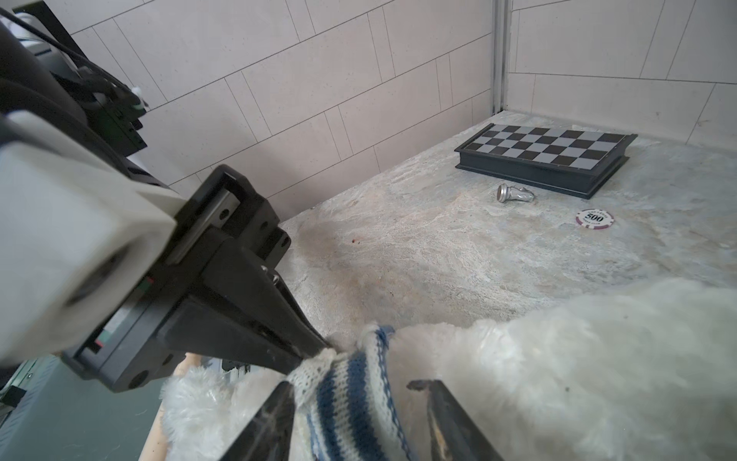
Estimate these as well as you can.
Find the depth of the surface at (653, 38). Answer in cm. 42.3 cm
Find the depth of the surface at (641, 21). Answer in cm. 42.6 cm
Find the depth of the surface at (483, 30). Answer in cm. 63.8 cm
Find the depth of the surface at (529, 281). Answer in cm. 33.2 cm
